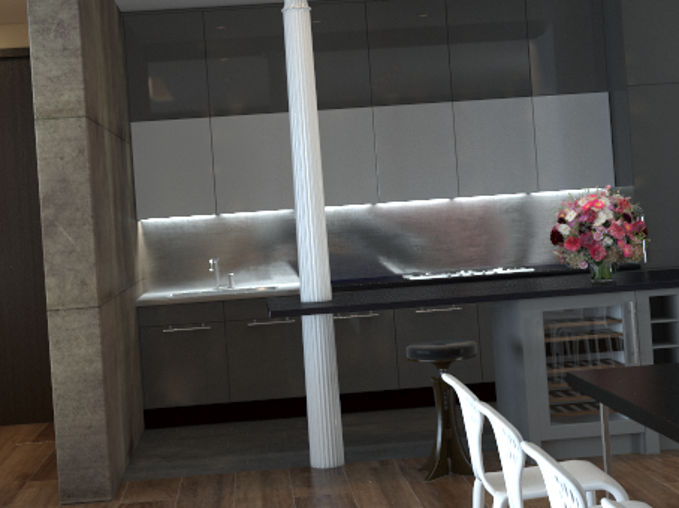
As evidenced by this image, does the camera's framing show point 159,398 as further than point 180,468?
Yes

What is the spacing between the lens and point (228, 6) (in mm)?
9725

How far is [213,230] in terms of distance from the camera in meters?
10.1

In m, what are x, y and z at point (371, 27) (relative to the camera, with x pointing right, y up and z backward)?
(0.24, 1.68, -9.75)

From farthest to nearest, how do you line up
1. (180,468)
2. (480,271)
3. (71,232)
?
(480,271) → (180,468) → (71,232)

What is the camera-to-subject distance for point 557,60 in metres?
9.86

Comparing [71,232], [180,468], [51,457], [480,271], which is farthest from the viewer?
[480,271]

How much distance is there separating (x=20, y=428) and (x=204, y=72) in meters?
2.95

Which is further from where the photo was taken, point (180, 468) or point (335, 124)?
point (335, 124)

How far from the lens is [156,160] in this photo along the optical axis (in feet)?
31.7

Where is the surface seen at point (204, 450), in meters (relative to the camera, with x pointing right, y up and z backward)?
(-0.85, -1.23, -8.36)

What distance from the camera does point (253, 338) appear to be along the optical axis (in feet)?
30.6

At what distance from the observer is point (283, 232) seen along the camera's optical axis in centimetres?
1011

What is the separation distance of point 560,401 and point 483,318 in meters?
2.23

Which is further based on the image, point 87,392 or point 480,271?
point 480,271

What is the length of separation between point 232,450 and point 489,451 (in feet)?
5.41

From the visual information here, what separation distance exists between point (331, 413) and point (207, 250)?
2.88 m

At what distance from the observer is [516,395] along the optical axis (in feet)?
24.6

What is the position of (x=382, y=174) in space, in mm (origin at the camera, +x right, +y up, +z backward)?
(314, 593, -9789)

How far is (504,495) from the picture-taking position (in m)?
4.61

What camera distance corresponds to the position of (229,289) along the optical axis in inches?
391

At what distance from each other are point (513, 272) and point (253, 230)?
201cm

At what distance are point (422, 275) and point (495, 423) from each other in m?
5.70
